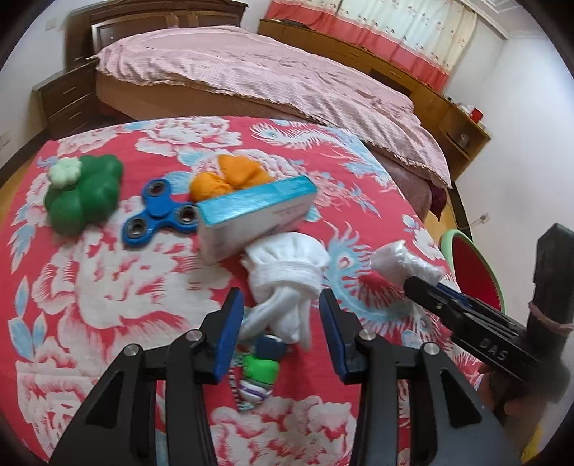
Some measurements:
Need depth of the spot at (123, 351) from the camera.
About 6.0 centimeters.
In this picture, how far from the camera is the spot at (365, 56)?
Depth: 190.6 centimeters.
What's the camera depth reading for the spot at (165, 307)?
Depth: 12.9 centimeters.
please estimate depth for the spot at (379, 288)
I'd estimate 18.7 centimeters.
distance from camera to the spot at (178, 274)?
14.5 centimeters, roughly.
